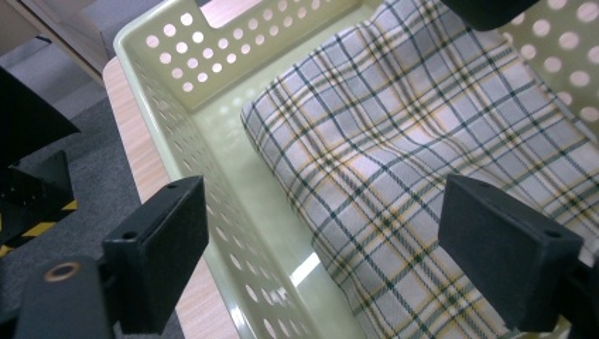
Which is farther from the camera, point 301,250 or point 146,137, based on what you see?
point 146,137

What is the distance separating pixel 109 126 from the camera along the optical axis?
4.447 ft

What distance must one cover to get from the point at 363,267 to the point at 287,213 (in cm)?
7.7

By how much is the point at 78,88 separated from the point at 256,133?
1.81m

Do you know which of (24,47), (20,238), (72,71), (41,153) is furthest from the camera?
(24,47)

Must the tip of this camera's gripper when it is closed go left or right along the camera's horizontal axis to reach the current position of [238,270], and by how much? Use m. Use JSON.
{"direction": "left", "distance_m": 0.034}

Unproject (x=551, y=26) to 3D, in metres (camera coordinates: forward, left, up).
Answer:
(0.159, -0.132, 0.075)

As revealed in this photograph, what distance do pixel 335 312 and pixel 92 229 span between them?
4.022 feet

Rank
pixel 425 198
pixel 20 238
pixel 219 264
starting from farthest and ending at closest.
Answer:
pixel 20 238
pixel 425 198
pixel 219 264

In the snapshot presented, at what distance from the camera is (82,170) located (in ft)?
4.17

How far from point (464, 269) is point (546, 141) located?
129 mm

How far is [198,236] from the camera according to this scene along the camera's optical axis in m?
0.09

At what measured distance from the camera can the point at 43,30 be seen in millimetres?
1233

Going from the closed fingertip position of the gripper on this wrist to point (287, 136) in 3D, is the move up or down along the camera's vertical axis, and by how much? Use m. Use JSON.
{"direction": "up", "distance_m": 0.026}

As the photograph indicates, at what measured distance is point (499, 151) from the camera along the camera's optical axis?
17.0 cm

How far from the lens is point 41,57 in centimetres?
180.8

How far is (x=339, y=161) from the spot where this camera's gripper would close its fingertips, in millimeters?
48

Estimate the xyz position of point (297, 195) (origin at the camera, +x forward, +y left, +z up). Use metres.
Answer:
(0.165, 0.001, -0.014)

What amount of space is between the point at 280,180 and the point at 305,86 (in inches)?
2.20

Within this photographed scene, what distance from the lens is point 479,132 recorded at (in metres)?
0.17

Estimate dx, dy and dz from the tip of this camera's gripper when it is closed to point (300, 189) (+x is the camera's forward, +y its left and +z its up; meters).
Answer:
(0.049, 0.009, -0.003)

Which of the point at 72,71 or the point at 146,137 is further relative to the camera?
the point at 72,71

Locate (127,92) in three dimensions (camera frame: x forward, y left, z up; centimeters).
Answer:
(31.2, 17.6, 7.9)

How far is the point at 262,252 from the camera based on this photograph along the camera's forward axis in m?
0.18

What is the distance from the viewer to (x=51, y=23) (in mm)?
1241

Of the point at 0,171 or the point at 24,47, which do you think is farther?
the point at 24,47

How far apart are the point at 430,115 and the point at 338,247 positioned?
95mm
